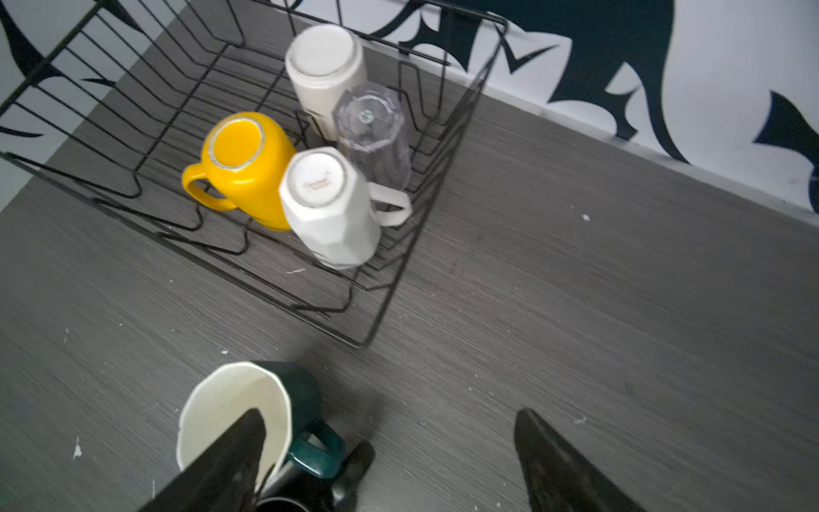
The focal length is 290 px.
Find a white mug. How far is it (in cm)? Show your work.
Position in the image: (328, 196)
Opposite edges: (301, 240), (362, 174)
Span in the image = √((362 - 301)² + (240 - 174)²) = 90 px
Actual span ≈ 6.8 cm
Distance = focal length × actual span / span in the image = 290 × 6.8 / 90 = 21.9 cm
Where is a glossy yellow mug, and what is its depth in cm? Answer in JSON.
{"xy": [248, 150], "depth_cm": 24.5}
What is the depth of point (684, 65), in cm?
30.8
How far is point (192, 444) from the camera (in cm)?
20.5
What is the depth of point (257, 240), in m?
0.36
